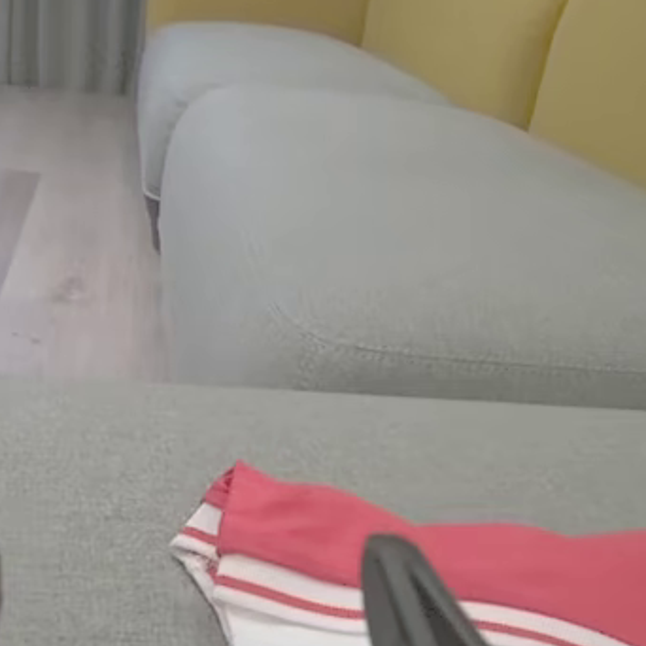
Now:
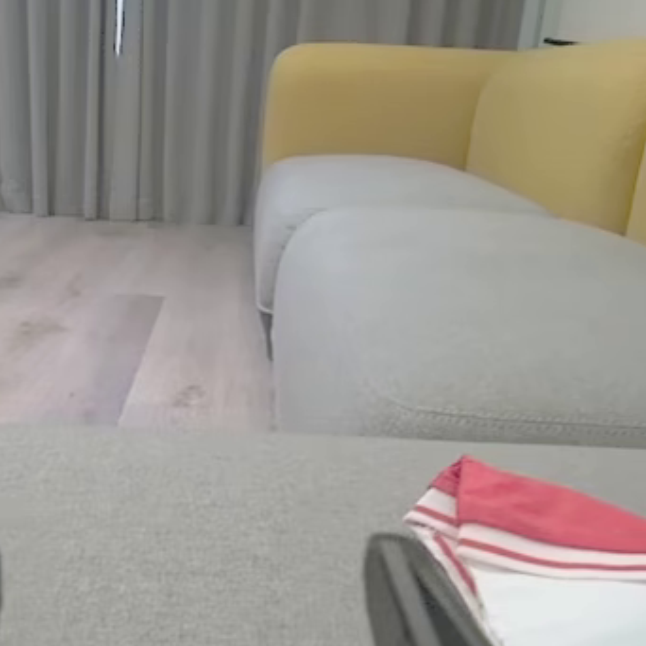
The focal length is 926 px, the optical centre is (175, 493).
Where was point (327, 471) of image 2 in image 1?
[255, 456]
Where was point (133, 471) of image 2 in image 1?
[9, 458]
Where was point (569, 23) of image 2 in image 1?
out of view
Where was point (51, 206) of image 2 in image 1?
out of view
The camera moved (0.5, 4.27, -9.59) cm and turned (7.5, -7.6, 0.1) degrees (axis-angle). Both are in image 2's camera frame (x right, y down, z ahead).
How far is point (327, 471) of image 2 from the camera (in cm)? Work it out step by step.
Match in image 1: (255, 456)
Lens distortion: small
Corrected for the turn = (255, 456) rotated by (-7.5, 7.6, -0.1) degrees = (382, 578)
Parallax in y = 578 - 471 = 107 px
Pixels from centre = 578 - 493 = 85 px
Depth = (focal length * move down - pixels from centre * move ahead) / parallax = (926 * 4.27 - 85 * (-9.59)) / 107 = (3954.02 - (-815.15)) / 107 = 4769.17 / 107 = 44.6 cm
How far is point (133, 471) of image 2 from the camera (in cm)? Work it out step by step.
Match in image 1: (9, 458)
Lens distortion: small
Corrected for the turn = (9, 458) rotated by (-7.5, 7.6, -0.1) degrees = (133, 579)
Parallax in y = 579 - 471 = 108 px
Pixels from centre = 579 - 493 = 86 px
Depth = (focal length * move down - pixels from centre * move ahead) / parallax = (926 * 4.27 - 86 * (-9.59)) / 108 = (3954.02 - (-824.74)) / 108 = 4778.76 / 108 = 44.2 cm
